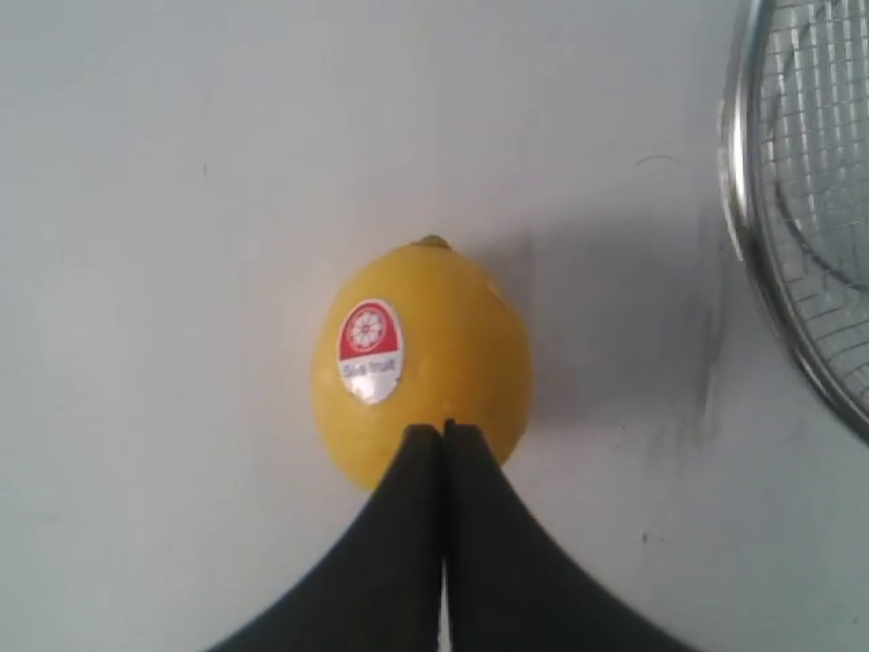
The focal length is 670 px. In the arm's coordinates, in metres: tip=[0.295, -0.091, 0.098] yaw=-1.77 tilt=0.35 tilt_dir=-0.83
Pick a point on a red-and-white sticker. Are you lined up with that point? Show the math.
Red-and-white sticker: pixel (370, 351)
Going straight down, the gripper lands at: (411, 428)
Gap right in the picture ≈ -0.008 m
Gap up in the picture ≈ 0.017 m
Picture right, in the arm's axes = (cos(yaw), sin(yaw)) = (cos(-1.77), sin(-1.77)) = (-0.198, -0.980)
Picture up, in the arm's axes = (-sin(yaw), cos(yaw)) = (0.980, -0.198)
Move = gap right × picture right + gap up × picture up = -0.008 × (-0.198, -0.980) + 0.017 × (0.980, -0.198) = (0.018, 0.004) m
New position = tip + move = (0.295, -0.091) + (0.018, 0.004) = (0.313, -0.087) m
Distance to move = √(0.018² + 0.004²) = 0.018 m
Lined up (within 0.02 m)? 0.018 < 0.02, so yes
